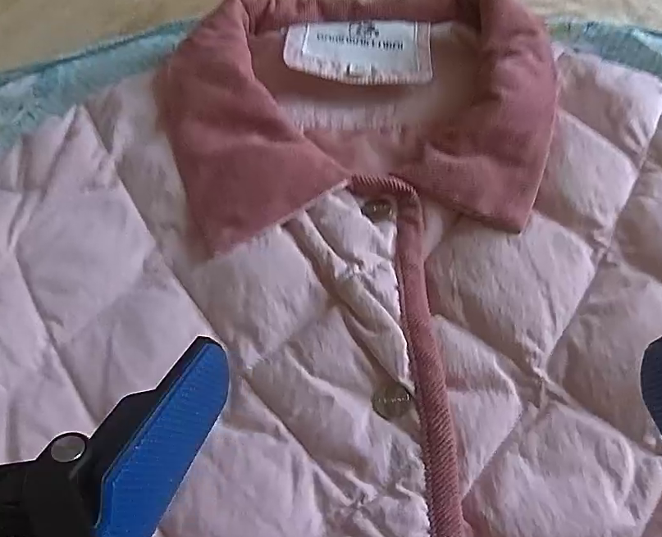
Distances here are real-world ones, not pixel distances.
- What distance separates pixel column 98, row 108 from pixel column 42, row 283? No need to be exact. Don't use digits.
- Twelve centimetres.
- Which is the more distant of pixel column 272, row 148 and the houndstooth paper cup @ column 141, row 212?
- No houndstooth paper cup in this image.
